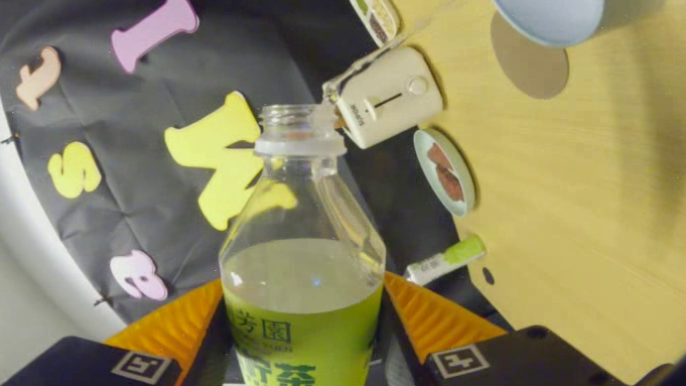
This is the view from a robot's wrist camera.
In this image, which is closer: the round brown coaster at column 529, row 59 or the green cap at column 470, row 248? The round brown coaster.
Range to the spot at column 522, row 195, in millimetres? 472 mm.
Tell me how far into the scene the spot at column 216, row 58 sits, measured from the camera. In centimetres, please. 68 cm.
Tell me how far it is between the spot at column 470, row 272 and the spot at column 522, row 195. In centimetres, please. 51 cm.
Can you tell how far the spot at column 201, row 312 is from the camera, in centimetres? 10 cm.
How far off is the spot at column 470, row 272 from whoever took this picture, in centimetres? 90 cm.
